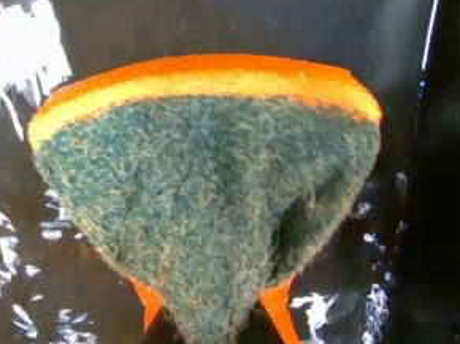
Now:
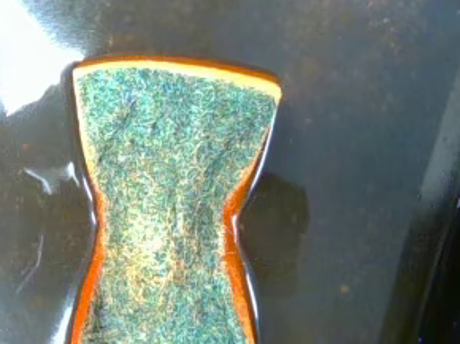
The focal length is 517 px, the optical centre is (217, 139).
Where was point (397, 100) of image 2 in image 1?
out of view
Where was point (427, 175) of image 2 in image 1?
[389, 62]
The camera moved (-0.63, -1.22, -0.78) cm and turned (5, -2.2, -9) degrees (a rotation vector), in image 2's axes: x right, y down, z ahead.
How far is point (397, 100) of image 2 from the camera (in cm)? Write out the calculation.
In image 1: out of view, so can't triangulate
Estimated depth ≈ 16.1 cm
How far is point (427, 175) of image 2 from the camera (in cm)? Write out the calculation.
In image 1: (389, 62)
Lens distortion: small
Corrected for the turn = (389, 62) rotated by (-5, 2.2, 9) degrees = (417, 136)
Disparity in y = 136 - 175 = -39 px
Pixels from centre = 136 - 139 = -3 px
Depth = (focal length · move down - pixels from centre · move ahead) / disparity = (517 · (-1.22) - (-3) · (-0.78)) / (-39) = (-630.74 - 2.34) / (-39) = -633.08 / (-39) = 16.2 cm
